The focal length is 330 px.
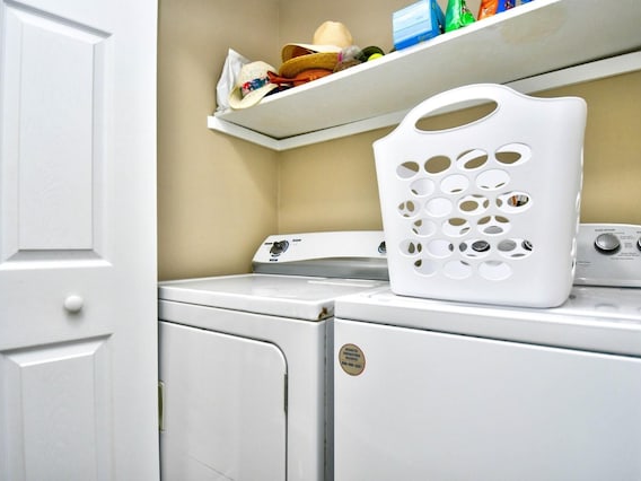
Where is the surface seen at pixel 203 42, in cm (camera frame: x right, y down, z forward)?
(-50, -85, 145)

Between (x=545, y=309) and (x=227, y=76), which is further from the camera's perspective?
(x=227, y=76)

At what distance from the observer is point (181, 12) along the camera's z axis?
4.51 feet

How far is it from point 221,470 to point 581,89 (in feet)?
5.13

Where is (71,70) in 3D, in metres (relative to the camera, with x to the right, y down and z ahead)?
(-0.64, -0.44, 0.88)

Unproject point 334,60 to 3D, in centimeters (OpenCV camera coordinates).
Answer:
(5, -65, 121)

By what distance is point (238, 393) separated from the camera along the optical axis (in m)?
0.84

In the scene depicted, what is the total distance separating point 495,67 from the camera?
1.04 m

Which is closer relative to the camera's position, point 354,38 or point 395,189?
point 395,189

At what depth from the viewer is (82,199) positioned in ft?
2.95

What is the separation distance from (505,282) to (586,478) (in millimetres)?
304

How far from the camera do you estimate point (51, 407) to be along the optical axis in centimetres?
85

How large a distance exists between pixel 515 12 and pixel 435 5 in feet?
0.74

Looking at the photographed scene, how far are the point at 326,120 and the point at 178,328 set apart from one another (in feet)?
3.43

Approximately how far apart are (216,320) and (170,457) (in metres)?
0.49

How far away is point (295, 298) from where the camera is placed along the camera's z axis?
0.79 metres

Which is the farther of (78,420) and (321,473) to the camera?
(78,420)

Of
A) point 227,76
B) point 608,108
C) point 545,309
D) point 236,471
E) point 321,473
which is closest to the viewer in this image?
point 545,309

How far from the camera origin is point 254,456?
0.81 m

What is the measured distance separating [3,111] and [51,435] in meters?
0.78

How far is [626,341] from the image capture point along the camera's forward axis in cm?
45

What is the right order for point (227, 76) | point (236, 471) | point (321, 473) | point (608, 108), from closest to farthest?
point (321, 473)
point (236, 471)
point (608, 108)
point (227, 76)

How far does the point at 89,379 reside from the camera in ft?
2.96
